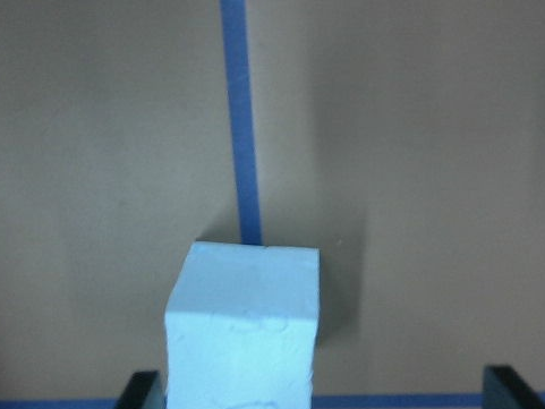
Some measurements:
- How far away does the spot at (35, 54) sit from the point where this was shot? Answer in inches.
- approximately 8.8 inches
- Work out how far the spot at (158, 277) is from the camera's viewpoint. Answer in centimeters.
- approximately 26.3 centimeters
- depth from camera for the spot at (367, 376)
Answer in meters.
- approximately 0.278 meters
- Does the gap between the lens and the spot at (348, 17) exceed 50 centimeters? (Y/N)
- N
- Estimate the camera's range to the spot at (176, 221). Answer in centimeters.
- approximately 25.0 centimeters
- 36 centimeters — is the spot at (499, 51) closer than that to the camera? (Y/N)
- Y
